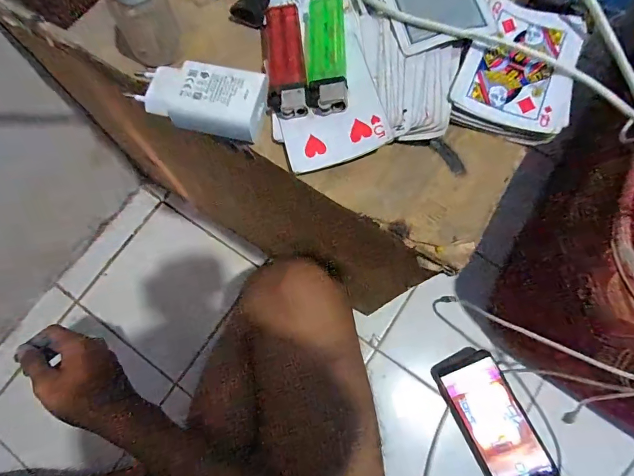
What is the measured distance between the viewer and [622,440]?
1.584ft

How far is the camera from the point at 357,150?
0.221m

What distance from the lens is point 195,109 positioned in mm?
218

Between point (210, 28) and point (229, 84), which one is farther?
point (210, 28)

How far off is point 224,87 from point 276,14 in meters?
0.067

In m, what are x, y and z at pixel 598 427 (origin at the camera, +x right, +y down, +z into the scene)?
(0.359, 0.243, 0.491)

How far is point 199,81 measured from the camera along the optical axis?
0.221 meters

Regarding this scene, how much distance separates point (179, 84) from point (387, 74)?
12.8 cm

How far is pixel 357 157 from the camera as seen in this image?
0.220 meters

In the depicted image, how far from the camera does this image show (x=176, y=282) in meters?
0.548

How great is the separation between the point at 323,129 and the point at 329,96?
0.75 inches

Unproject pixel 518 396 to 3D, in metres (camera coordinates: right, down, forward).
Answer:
(0.269, 0.212, 0.509)

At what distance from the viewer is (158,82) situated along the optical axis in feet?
0.733

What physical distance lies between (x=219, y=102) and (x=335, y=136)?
0.072m

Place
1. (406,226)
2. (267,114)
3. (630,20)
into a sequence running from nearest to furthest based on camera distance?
(406,226), (267,114), (630,20)

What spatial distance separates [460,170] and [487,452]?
41.4cm

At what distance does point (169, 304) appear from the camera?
0.537 meters

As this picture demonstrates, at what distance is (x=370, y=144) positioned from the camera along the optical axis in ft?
0.722

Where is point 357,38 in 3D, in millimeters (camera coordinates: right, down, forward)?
(25, -128, 243)

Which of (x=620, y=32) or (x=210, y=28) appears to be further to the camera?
(x=620, y=32)

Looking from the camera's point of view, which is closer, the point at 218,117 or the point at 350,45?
the point at 218,117

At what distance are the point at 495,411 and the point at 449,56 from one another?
17.12 inches

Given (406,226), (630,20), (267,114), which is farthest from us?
(630,20)
